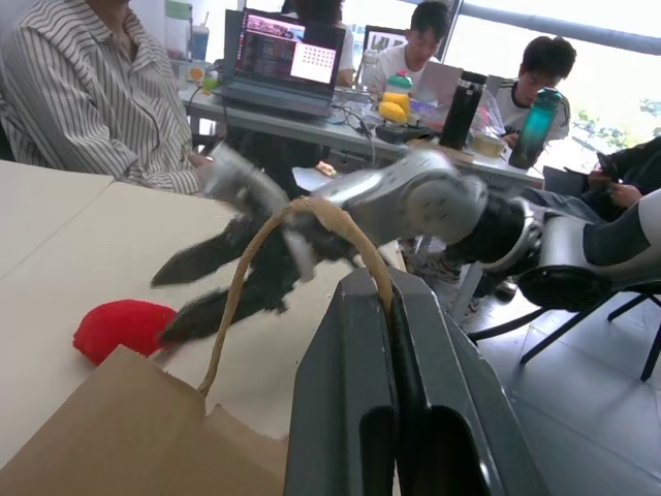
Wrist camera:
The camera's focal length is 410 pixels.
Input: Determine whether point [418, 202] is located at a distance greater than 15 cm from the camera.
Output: Yes
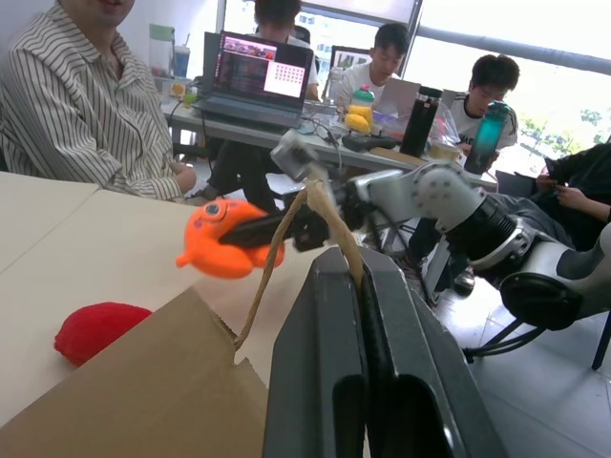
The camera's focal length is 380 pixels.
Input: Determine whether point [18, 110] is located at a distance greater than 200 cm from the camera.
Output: No
